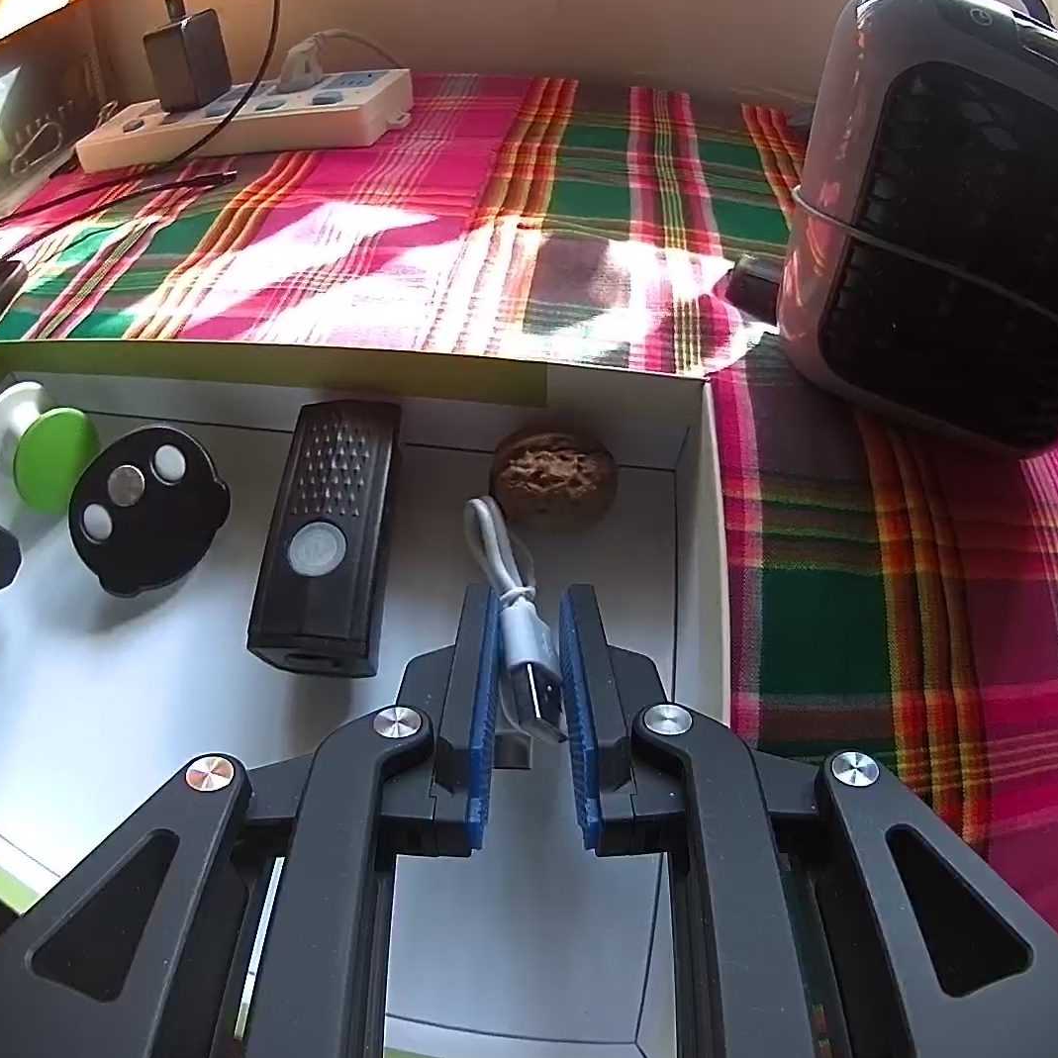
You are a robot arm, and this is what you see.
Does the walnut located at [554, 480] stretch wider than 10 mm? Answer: Yes
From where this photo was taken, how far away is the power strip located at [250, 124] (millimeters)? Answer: Approximately 298 mm
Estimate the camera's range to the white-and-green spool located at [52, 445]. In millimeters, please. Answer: Approximately 141 mm
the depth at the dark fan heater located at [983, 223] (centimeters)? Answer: Approximately 11.1 cm
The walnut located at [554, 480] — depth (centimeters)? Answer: Approximately 13.4 cm
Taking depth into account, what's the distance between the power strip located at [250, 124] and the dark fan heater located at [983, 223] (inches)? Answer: Approximately 14.2 in
